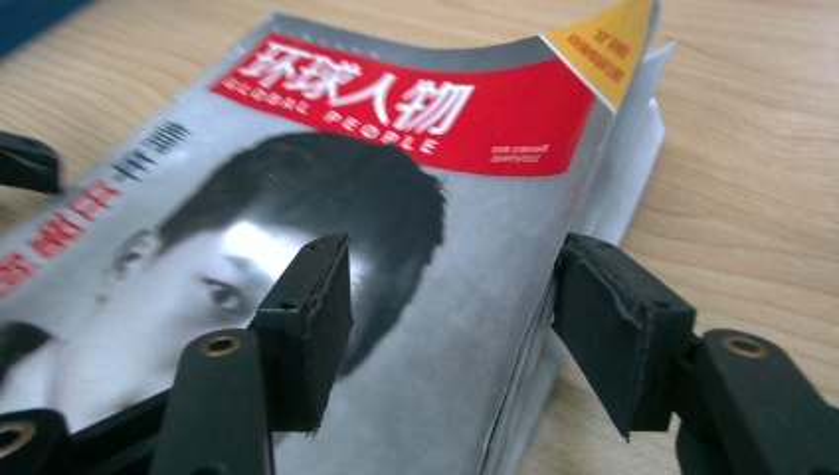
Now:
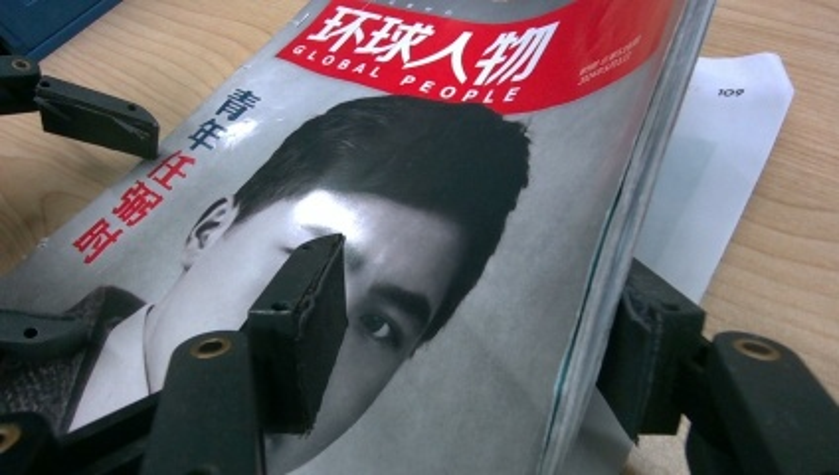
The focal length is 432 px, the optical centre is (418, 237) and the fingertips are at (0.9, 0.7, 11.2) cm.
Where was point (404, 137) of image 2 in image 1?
[327, 172]
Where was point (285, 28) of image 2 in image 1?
[219, 62]
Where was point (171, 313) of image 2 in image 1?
[81, 347]
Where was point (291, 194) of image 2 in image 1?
[215, 226]
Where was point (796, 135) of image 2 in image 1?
[668, 154]
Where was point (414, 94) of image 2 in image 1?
[339, 131]
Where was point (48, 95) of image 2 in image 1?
out of view
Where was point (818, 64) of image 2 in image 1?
[683, 94]
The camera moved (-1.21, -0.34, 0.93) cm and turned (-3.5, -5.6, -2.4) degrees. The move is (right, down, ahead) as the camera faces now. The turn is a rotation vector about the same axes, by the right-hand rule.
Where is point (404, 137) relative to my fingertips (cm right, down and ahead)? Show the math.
Same point in image 1: (327, 172)
Lens distortion: small
With the camera's turn undone = (327, 172) rotated by (3.5, 5.6, 2.4) degrees = (373, 143)
Disparity in x = 373 - 404 = -31 px
Pixels from centre = 373 - 418 = -45 px
Depth = (focal length × move right - pixels from centre × move ahead) / disparity = (432 × (-1.21) - (-45) × 0.93) / (-31) = (-522.72 - (-41.85)) / (-31) = -480.87 / (-31) = 15.5 cm
Right of the camera = (x - centre x) × depth / focal length = (404 - 418) × 15.5 / 432 = -0.5 cm
Down from the camera = (y - centre y) × depth / focal length = (137 - 237) × 15.5 / 432 = -3.6 cm
Offset = (right, down, depth) - fingertips = (-0.5, -3.6, 15.5) - (0.9, 0.7, 11.2) = (-1.4, -4.3, 4.3) cm
Would closing now pinch that exact spot? no
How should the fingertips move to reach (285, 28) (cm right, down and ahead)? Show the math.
Same point in image 1: (219, 62)
Lens distortion: small, but the parallax is too slight for a reliable depth
Estimated depth ≈ 21.7 cm
Right of the camera = (x - centre x) × depth / focal length = (285 - 418) × 21.7 / 432 = -6.7 cm
Down from the camera = (y - centre y) × depth / focal length = (28 - 237) × 21.7 / 432 = -10.5 cm
Offset = (right, down, depth) - fingertips = (-6.7, -10.5, 21.7) - (0.9, 0.7, 11.2) = (-7.6, -11.2, 10.5) cm
Would closing now pinch that exact spot? no
